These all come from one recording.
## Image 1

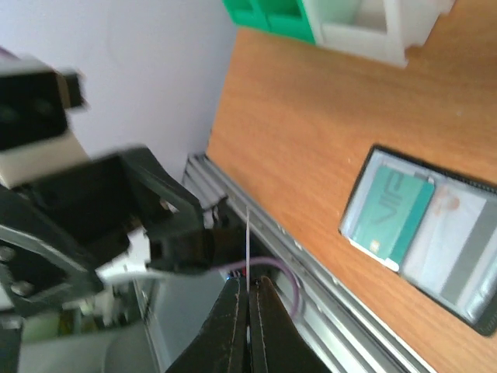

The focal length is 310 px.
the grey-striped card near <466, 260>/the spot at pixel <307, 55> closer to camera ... The grey-striped card near <466, 260>.
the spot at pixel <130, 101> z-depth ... 62.9 cm.
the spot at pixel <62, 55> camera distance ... 54.3 cm.
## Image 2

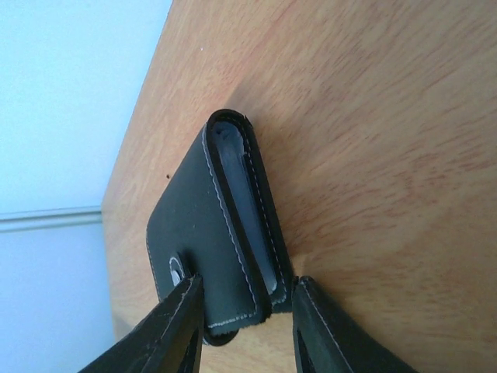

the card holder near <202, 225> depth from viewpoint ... 10.9 cm.
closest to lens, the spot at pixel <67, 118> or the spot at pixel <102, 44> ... The spot at pixel <102, 44>.
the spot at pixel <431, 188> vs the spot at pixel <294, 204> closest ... The spot at pixel <431, 188>.
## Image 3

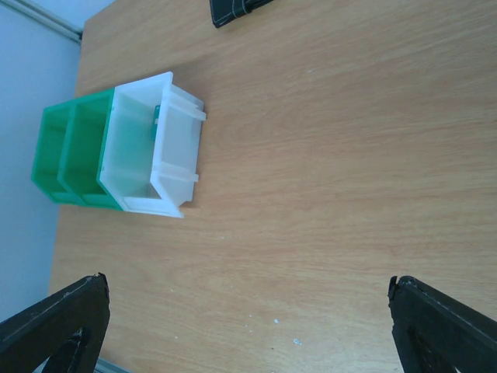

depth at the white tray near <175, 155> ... 39.5 cm.
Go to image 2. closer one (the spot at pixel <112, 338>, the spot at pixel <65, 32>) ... The spot at pixel <65, 32>.
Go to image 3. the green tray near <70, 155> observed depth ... 50.4 cm.
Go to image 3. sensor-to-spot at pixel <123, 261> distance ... 49.9 cm.
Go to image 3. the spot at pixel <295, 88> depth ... 36.5 cm.
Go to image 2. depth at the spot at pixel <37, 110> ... 27.3 cm.
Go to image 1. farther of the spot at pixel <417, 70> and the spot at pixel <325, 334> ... The spot at pixel <325, 334>.
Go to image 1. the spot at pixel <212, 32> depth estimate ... 63.6 cm.
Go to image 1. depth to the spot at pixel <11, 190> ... 15.5 cm.
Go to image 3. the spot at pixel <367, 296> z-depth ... 28.5 cm.
